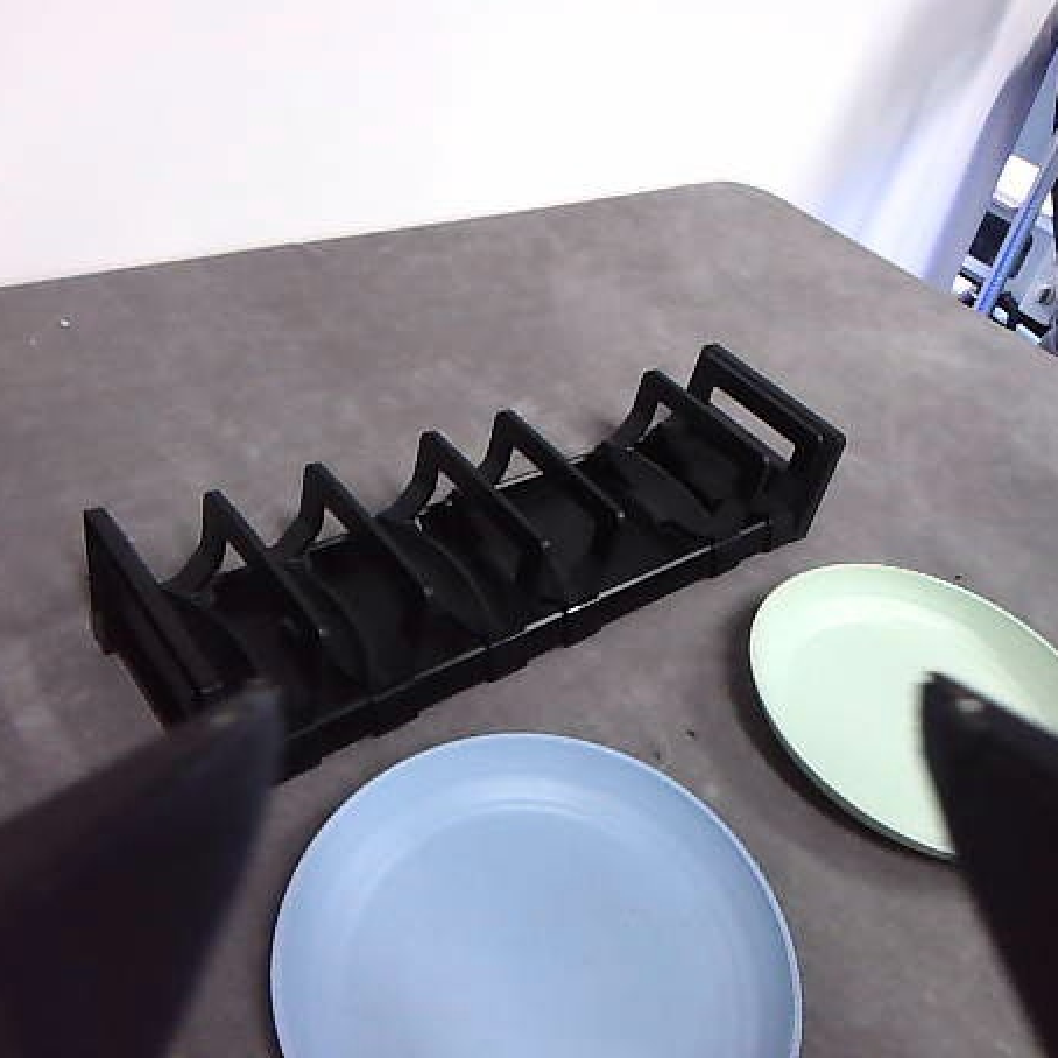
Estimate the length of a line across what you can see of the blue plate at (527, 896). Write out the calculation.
True span ≈ 19.4 cm
Opposite edges: (285, 896), (772, 896)
Apparent span = 772 - 285 = 487 px
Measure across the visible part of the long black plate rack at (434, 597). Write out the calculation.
True span ≈ 40.1 cm
Opposite edges: (123, 660), (831, 472)
Apparent span = √((831 - 123)² + (660 - 472)²) = 733 px
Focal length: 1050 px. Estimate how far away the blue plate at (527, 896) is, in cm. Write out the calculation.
Distance = focal length · true span / apparent span = 1050 · 19.4 / 487 = 41.8 cm
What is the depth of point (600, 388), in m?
0.760
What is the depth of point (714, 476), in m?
0.644
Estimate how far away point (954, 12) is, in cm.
128.1
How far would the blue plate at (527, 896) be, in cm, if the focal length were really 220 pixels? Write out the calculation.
Distance = focal length · true span / apparent span = 220 · 19.4 / 487 = 8.8 cm
